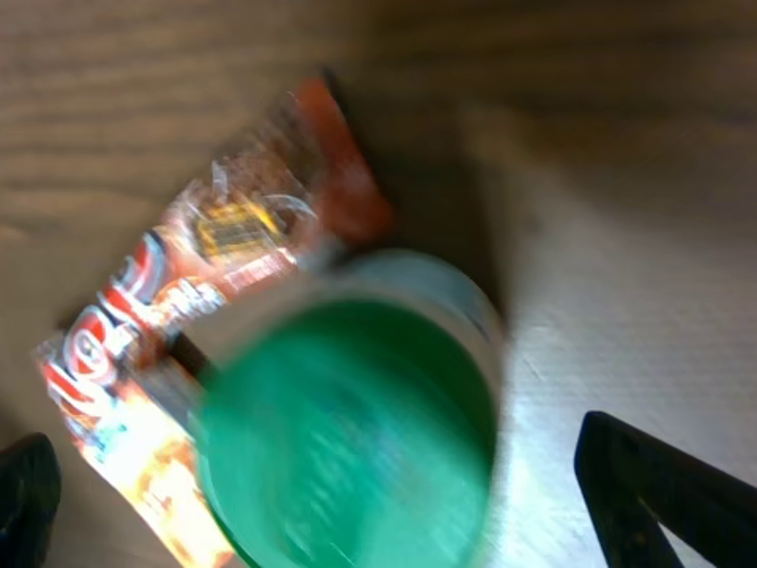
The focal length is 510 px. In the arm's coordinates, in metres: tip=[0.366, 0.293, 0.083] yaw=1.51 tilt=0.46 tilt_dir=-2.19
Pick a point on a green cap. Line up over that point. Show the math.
Green cap: at (347, 433)
Going straight down, the gripper lands at: (318, 453)
Error right in the picture ≈ 0.007 m
Error up in the picture ≈ 0.004 m
Picture right, in the arm's axes = (cos(yaw), sin(yaw)) = (cos(1.51), sin(1.51)) = (0.061, 0.998)
Picture up, in the arm's axes = (-sin(yaw), cos(yaw)) = (-0.998, 0.061)
Move = error right × picture right + error up × picture up = 0.007 × (0.061, 0.998) + 0.004 × (-0.998, 0.061) = (-0.004, 0.007) m
Target = tip + move = (0.366, 0.293) + (-0.004, 0.007) = (0.362, 0.300) m
Distance to move = √((-0.004)² + 0.007²) = 0.008 m
Lined up before moving (within 0.02 m)? 0.008 < 0.02, so yes
